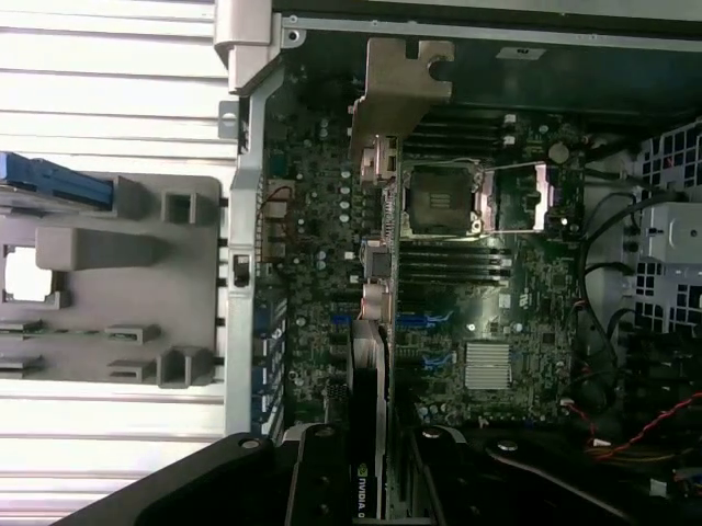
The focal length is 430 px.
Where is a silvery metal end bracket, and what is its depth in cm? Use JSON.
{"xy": [247, 26], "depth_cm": 25.9}
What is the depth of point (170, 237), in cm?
42.4
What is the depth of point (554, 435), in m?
0.414
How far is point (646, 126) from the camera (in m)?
0.423
